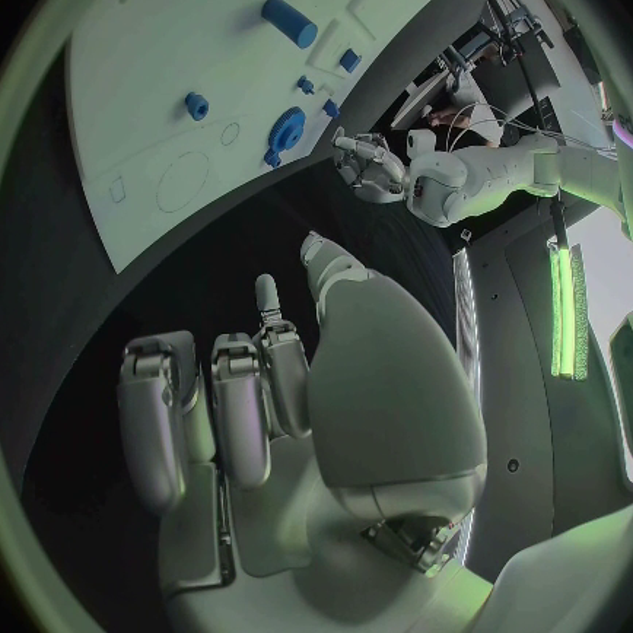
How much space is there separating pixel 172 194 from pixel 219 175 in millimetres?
67

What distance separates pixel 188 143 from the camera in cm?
12.6

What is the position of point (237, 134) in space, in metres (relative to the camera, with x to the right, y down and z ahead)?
(-0.088, -0.158, 0.170)

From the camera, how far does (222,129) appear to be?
14.7 cm

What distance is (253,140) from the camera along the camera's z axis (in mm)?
200

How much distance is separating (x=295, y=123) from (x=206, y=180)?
0.438 feet

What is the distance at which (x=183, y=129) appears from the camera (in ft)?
0.36

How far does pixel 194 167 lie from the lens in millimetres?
154

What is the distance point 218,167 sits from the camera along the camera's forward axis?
18.5 cm

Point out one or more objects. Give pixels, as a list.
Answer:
- board [171,53]

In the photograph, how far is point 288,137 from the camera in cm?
22.3

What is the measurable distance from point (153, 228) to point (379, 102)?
595 mm

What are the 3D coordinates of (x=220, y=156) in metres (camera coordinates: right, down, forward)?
(-0.108, -0.142, 0.177)

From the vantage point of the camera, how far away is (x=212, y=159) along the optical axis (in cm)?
16.8
